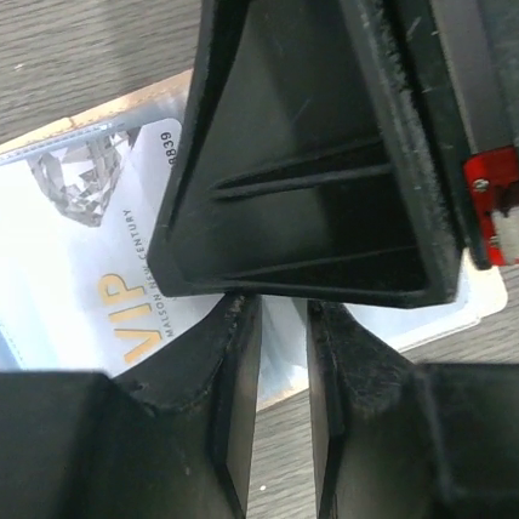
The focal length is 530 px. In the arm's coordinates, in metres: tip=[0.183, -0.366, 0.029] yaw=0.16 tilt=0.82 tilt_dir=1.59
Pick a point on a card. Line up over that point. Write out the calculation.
Card: at (53, 264)
Spot straight below the gripper: (275, 286)
Offset right in the image: about -0.064 m
Offset up in the image: about 0.008 m
Image right, in the arm's axes = (cos(yaw), sin(yaw)) = (cos(0.16), sin(0.16)) = (0.987, 0.159)
Image up, in the arm's axes = (-sin(yaw), cos(yaw)) = (-0.159, 0.987)
Move = offset right * image right + offset up * image up = -0.064 * (0.987, 0.159) + 0.008 * (-0.159, 0.987) = (-0.064, -0.002) m
Goal = tip + move = (0.183, -0.366) + (-0.064, -0.002) = (0.119, -0.368) m
Distance to move = sqrt((-0.064)^2 + (-0.002)^2) = 0.064 m
Lined up to begin with (within 0.02 m)? 0.064 >= 0.02, so no
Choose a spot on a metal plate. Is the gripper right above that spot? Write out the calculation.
Metal plate: at (461, 46)
Spot straight below the gripper: (275, 286)
Offset right in the image: about 0.014 m
Offset up in the image: about 0.048 m
Image right, in the arm's axes = (cos(yaw), sin(yaw)) = (cos(0.16), sin(0.16)) = (0.987, 0.159)
Image up, in the arm's axes = (-sin(yaw), cos(yaw)) = (-0.159, 0.987)
Move = offset right * image right + offset up * image up = 0.014 * (0.987, 0.159) + 0.048 * (-0.159, 0.987) = (0.006, 0.050) m
Goal = tip + move = (0.183, -0.366) + (0.006, 0.050) = (0.189, -0.316) m
Distance to move = sqrt(0.006^2 + 0.050^2) = 0.050 m
Lined up (within 0.02 m)? 0.050 >= 0.02, so no
